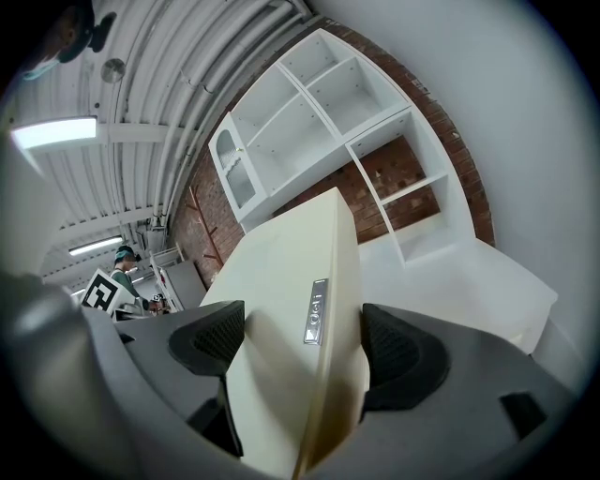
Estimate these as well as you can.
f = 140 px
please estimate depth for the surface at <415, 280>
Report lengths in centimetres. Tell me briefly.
Looks like 36.3 centimetres.

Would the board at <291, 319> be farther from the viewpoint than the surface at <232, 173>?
no

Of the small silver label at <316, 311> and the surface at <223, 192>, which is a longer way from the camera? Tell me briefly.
The surface at <223, 192>.

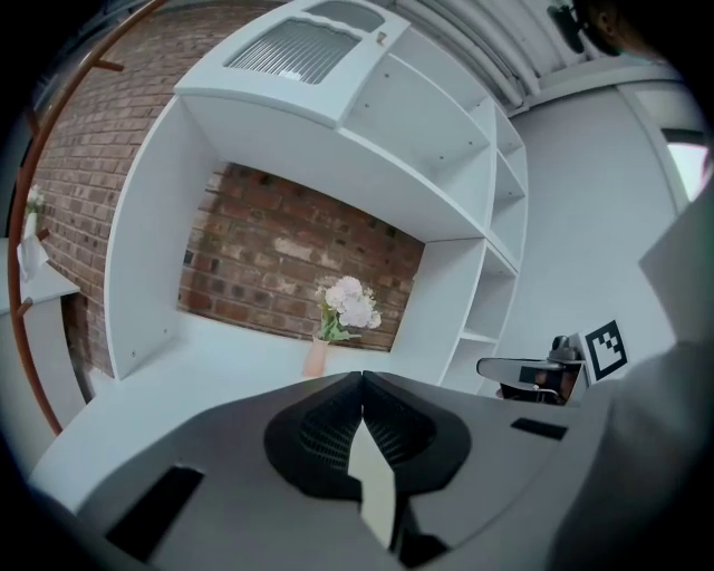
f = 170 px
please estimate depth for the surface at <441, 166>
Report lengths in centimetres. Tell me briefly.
Looks like 53.2 centimetres.

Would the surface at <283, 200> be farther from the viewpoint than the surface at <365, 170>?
yes

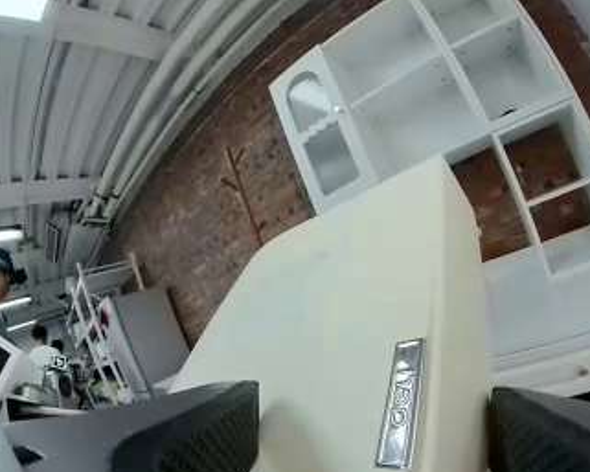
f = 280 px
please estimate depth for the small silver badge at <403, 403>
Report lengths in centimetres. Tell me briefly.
Looks like 6.2 centimetres.

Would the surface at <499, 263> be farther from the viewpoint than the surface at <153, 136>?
no

